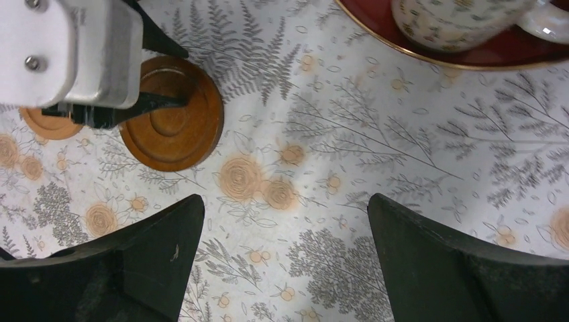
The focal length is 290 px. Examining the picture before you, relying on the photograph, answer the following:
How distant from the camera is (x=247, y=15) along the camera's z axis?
26.0cm

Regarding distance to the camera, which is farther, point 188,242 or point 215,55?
point 215,55

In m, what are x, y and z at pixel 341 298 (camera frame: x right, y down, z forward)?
(0.050, 0.124, 0.268)

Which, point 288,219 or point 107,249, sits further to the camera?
point 288,219

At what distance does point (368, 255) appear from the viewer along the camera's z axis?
259 mm

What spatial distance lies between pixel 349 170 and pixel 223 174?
4.68 inches

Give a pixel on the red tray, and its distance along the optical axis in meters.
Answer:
[470,57], 0.217 meters

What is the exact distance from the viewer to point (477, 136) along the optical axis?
0.231 m

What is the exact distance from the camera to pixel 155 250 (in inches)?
3.75

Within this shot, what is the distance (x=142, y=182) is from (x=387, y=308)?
0.880ft

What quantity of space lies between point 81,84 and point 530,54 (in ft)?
0.945

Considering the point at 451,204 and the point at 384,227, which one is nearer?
the point at 384,227

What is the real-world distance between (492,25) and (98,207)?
0.379 meters

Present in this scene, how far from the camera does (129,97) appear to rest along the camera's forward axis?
165 millimetres

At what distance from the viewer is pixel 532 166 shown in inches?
8.85

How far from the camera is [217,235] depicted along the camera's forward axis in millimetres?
289

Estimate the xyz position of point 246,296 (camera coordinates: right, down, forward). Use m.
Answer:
(-0.041, 0.133, 0.289)

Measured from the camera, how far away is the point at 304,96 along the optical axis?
25.7cm
